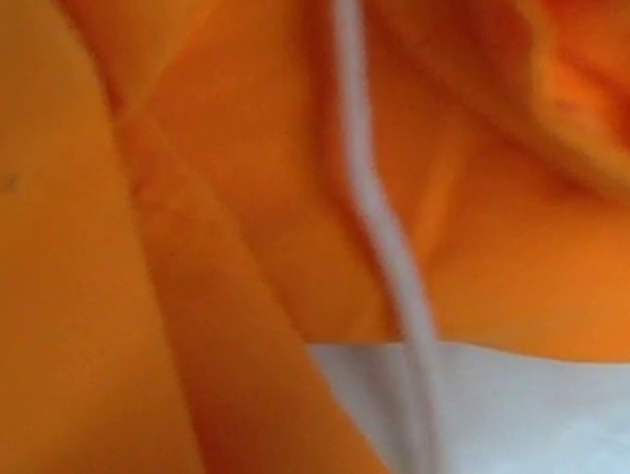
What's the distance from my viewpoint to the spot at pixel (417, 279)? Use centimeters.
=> 13.9 cm
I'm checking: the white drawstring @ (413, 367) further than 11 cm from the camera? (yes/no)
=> yes
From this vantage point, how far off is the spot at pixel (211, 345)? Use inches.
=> 5.4 in
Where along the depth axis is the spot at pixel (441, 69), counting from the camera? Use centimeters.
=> 14.1 cm
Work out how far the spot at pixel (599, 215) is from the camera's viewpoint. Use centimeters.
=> 14.0 cm
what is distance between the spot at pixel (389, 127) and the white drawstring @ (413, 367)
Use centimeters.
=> 4.4 cm
